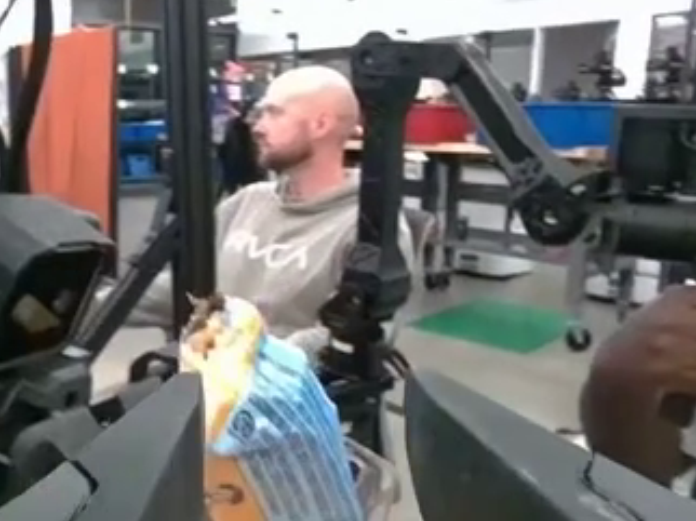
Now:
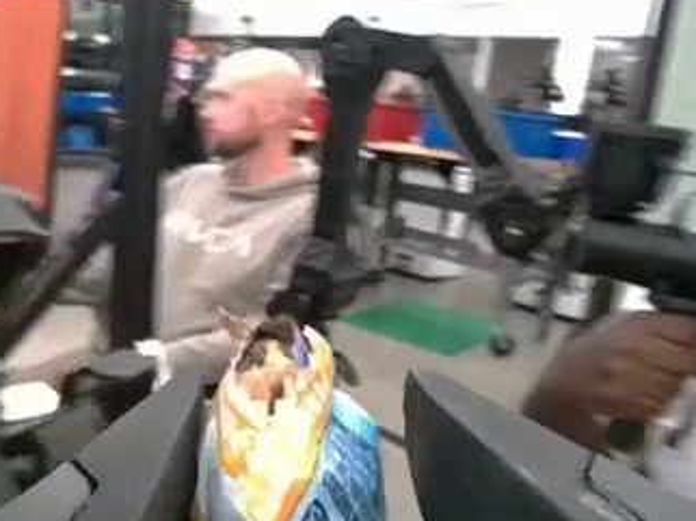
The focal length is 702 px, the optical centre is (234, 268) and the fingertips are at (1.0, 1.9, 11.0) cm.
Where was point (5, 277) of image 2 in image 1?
[85, 279]
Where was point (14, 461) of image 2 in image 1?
[97, 427]
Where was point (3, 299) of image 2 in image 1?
[85, 296]
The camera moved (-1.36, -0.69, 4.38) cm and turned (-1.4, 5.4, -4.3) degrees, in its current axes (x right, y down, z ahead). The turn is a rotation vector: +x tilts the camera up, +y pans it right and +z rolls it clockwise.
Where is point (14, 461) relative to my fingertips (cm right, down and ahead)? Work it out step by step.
In image 1: (97, 427)
Lens distortion: small
With the camera's turn undone = (97, 427) rotated by (1.4, -5.4, 4.3) degrees = (17, 399)
Shift in y = 399 − 461 = -62 px
Pixels from centre = 399 − 268 = 131 px
Depth = (focal length × move down − pixels from centre × move ahead) ÷ shift = (702 × (-0.69) − 131 × 4.38) ÷ (-62) = (-484.38 − 573.78) ÷ (-62) = -1058.16 ÷ (-62) = 17.1 cm
Right of the camera = (x − centre x) × depth ÷ focal length = (14 − 234) × 17.1 ÷ 702 = -5.4 cm
Down from the camera = (y − centre y) × depth ÷ focal length = (461 − 268) × 17.1 ÷ 702 = 4.7 cm
Offset = (right, down, depth) − fingertips = (-5.4, 4.7, 17.1) − (1.0, 1.9, 11.0) = (-6.4, 2.8, 6.1) cm
Between the fingers? no
